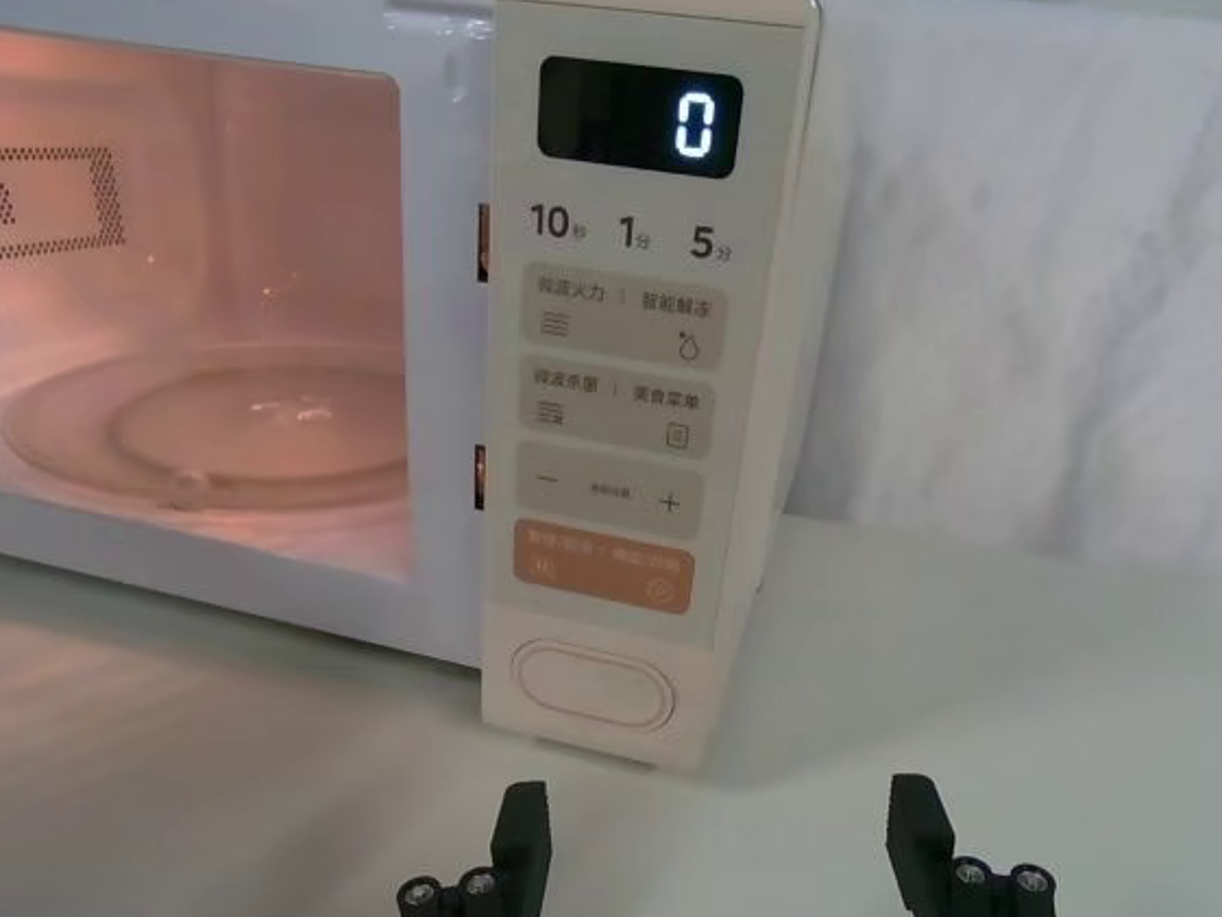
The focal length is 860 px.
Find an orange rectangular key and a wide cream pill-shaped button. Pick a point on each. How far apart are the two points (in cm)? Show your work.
Orange rectangular key: at (608, 567), depth ≈ 27.1 cm
Wide cream pill-shaped button: at (595, 689), depth ≈ 29.2 cm
Difference in the image plane ≈ 4.3 cm
Depth difference = 29.2 − 27.1 = 2.1 cm
Distance = √(difference in the image plane² + depth difference²) = √(4.3² + 2.1²) = 4.8 cm
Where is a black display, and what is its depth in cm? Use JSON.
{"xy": [639, 114], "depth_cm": 21.6}
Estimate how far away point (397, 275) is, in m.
0.580
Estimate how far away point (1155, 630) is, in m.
0.466
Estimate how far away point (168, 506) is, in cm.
36.1
